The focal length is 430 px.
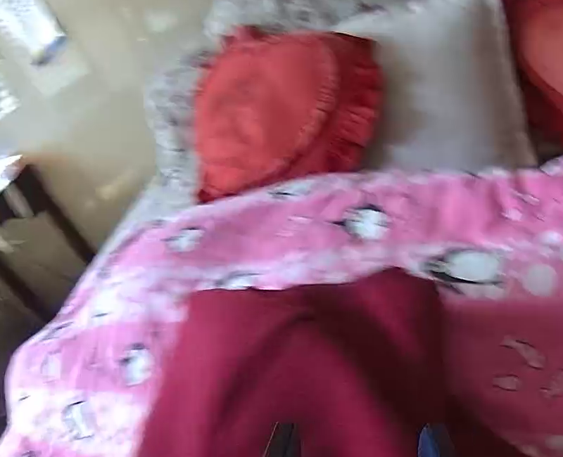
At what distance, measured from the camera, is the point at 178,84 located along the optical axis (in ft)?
3.16

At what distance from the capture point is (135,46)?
1275 mm

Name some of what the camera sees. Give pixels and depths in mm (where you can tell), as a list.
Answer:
- red cushions [279, 109]: 674 mm
- dark red garment [293, 390]

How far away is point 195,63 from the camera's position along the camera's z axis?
3.097 ft

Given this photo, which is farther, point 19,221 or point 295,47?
point 19,221

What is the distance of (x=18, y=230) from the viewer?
1.60m

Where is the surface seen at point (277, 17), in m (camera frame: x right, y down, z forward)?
(-0.023, -0.435, 0.815)

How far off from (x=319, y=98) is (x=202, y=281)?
1.184 ft

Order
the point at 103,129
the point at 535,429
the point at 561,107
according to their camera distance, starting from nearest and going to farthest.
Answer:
the point at 535,429 → the point at 561,107 → the point at 103,129

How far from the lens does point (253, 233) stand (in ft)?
1.37

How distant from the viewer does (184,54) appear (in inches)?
38.66

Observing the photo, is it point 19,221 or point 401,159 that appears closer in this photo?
point 401,159

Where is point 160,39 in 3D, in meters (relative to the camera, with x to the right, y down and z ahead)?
(-0.392, -0.605, 1.244)

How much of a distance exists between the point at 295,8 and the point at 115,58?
31.31 inches

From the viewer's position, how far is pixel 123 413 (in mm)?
346

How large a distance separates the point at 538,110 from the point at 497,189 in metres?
0.43

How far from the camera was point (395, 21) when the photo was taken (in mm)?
669

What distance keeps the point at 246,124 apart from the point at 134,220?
40.6 cm
